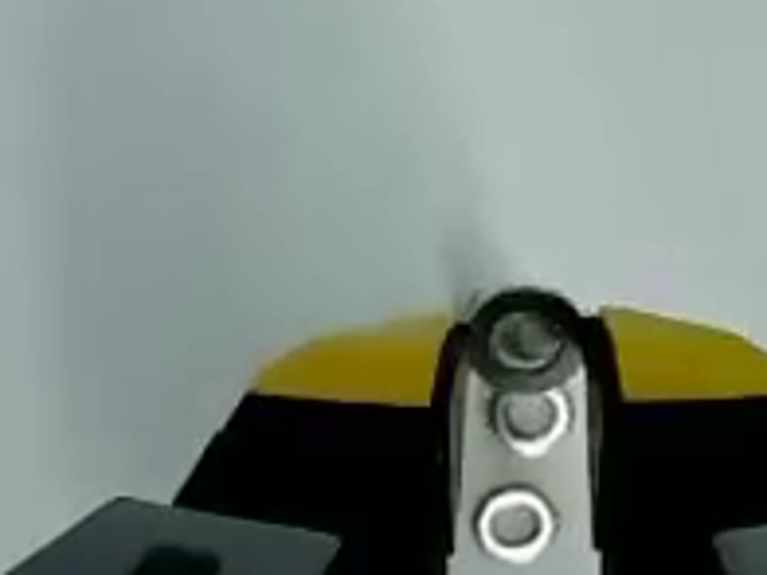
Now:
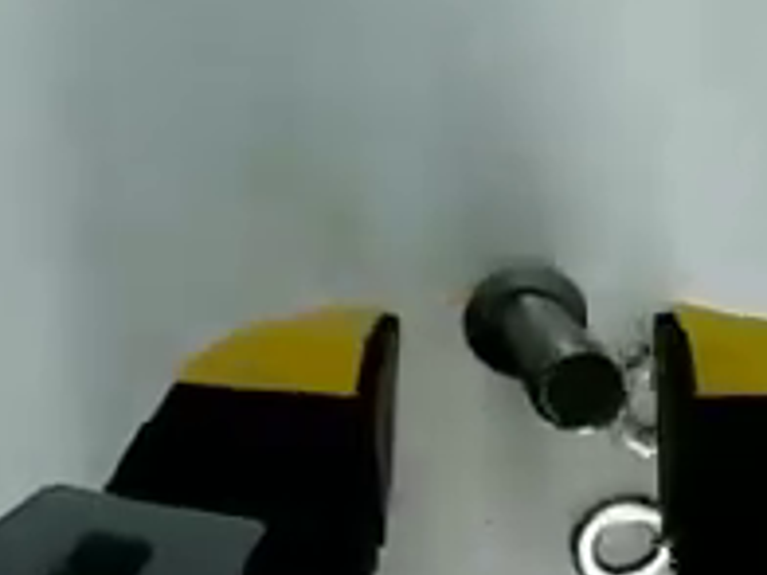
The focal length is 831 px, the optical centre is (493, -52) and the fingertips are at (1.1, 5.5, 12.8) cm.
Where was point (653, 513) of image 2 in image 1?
[539, 501]
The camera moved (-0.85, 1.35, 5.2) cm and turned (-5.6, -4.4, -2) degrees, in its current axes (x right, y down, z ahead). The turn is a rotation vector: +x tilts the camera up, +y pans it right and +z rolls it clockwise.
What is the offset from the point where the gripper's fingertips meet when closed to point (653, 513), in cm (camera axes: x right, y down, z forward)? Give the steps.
In image 1: (539, 501)
Lens distortion: too large to triangulate
Depth by eye ≈ 11.6 cm
Right of the camera ≈ 2.7 cm
Down from the camera ≈ 9.7 cm
Offset = (right, down, depth) - fingertips = (2.7, 9.7, 11.6) - (1.1, 5.5, 12.8) = (1.6, 4.2, -1.2) cm
Between the fingers? no
